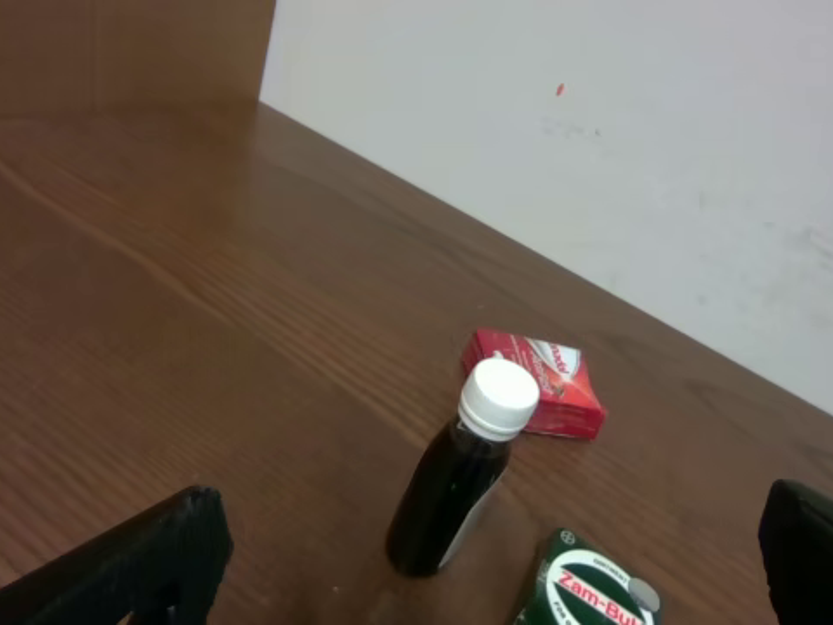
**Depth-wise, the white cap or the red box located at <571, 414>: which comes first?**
white cap

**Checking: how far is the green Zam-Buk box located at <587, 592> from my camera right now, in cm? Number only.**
26.3

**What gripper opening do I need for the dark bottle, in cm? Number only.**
3.2

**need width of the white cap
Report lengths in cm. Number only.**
2.9

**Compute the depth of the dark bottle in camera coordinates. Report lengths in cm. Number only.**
22.8

